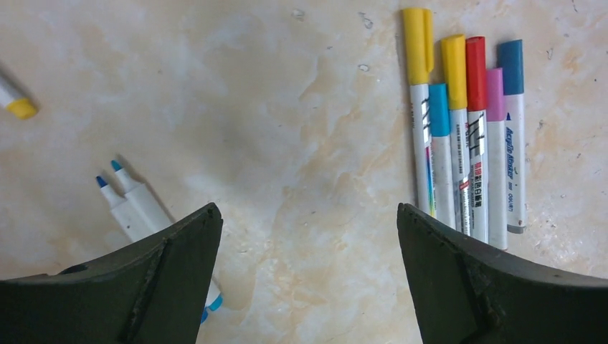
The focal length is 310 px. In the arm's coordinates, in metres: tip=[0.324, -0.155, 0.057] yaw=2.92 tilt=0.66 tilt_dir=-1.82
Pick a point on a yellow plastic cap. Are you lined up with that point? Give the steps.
Yellow plastic cap: at (21, 107)
Spot straight below the gripper: (307, 187)
Error right in the image ≈ -0.152 m
Error up in the image ≈ 0.050 m
Image right, in the arm's axes = (cos(yaw), sin(yaw)) = (cos(2.92), sin(2.92)) = (-0.976, 0.220)
Image up, in the arm's axes = (-sin(yaw), cos(yaw)) = (-0.220, -0.976)
Move = error right × image right + error up × image up = -0.152 × (-0.976, 0.220) + 0.050 × (-0.220, -0.976) = (0.137, -0.082) m
Goal = tip + move = (0.324, -0.155) + (0.137, -0.082) = (0.461, -0.237) m
Length of the move = √(0.137² + (-0.082)²) = 0.160 m
Lined up (within 0.02 m)? 0.160 ≥ 0.02, so no
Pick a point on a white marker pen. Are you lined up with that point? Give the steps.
White marker pen: at (510, 49)
Spot straight below the gripper: (307, 187)
Error right in the image ≈ 0.116 m
Error up in the image ≈ 0.082 m
Image right, in the arm's axes = (cos(yaw), sin(yaw)) = (cos(2.92), sin(2.92)) = (-0.976, 0.220)
Image up, in the arm's axes = (-sin(yaw), cos(yaw)) = (-0.220, -0.976)
Move = error right × image right + error up × image up = 0.116 × (-0.976, 0.220) + 0.082 × (-0.220, -0.976) = (-0.131, -0.055) m
Goal = tip + move = (0.324, -0.155) + (-0.131, -0.055) = (0.193, -0.210) m
Length of the move = √((-0.131)² + (-0.055)²) = 0.142 m
Lined up (within 0.02 m)? 0.142 ≥ 0.02, so no
